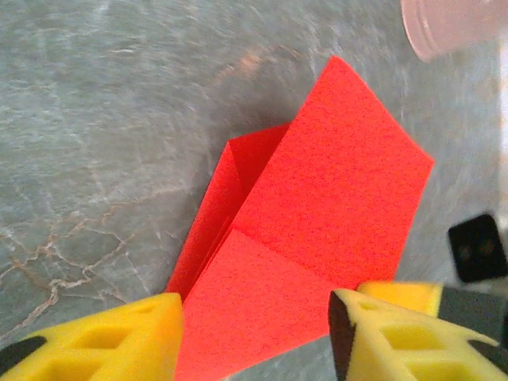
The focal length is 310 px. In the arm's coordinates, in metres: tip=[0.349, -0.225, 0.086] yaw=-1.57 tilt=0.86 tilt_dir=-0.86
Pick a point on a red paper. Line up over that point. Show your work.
Red paper: pixel (321, 190)
Where the gripper would land: (155, 272)
Error right in the image: about 0.066 m
Error up in the image: about 0.039 m
Image right, in the arm's axes = (cos(yaw), sin(yaw)) = (cos(-1.57), sin(-1.57)) = (0.001, -1.000)
Image up, in the arm's axes = (-sin(yaw), cos(yaw)) = (1.000, 0.001)
Move = error right * image right + error up * image up = 0.066 * (0.001, -1.000) + 0.039 * (1.000, 0.001) = (0.039, -0.066) m
Goal = tip + move = (0.349, -0.225) + (0.039, -0.066) = (0.388, -0.291) m
Length of the move = sqrt(0.039^2 + (-0.066)^2) = 0.077 m
Already lined up (within 0.02 m)? 0.077 >= 0.02, so no
